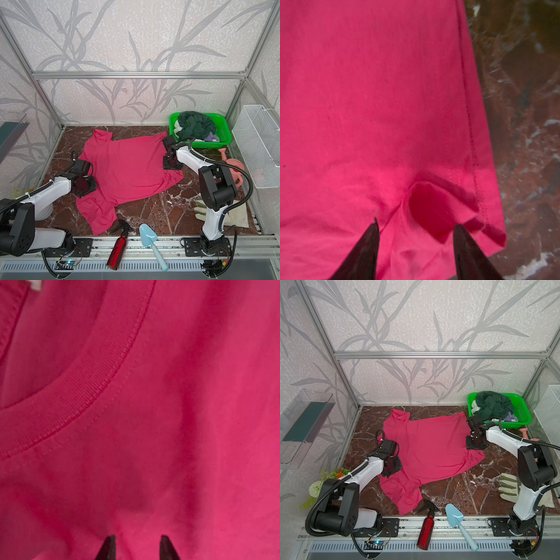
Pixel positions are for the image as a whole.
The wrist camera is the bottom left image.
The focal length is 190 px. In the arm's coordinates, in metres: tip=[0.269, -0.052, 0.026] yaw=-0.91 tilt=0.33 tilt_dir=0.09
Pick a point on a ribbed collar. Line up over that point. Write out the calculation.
Ribbed collar: pixel (72, 403)
Where the gripper would land: (129, 524)
Offset right in the picture ≈ -0.028 m
Offset up in the picture ≈ 0.067 m
Picture right, in the arm's axes = (cos(yaw), sin(yaw)) = (cos(-0.91), sin(-0.91)) = (0.614, -0.790)
Picture up, in the arm's axes = (-sin(yaw), cos(yaw)) = (0.790, 0.614)
Move = offset right · picture right + offset up · picture up = -0.028 · (0.614, -0.790) + 0.067 · (0.790, 0.614) = (0.036, 0.063) m
Target = tip + move = (0.269, -0.052) + (0.036, 0.063) = (0.305, 0.011) m
Length of the move = √(0.036² + 0.063²) = 0.073 m
Lined up already (within 0.02 m)? 0.073 ≥ 0.02, so no
